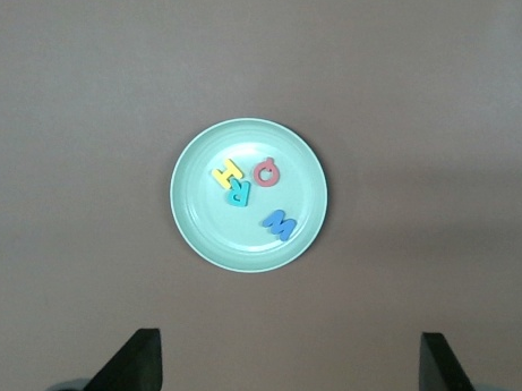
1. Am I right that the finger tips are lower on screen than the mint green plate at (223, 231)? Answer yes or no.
Yes
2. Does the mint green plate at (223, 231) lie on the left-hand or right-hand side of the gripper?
left
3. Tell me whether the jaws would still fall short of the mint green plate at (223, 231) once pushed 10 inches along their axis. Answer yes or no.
Yes
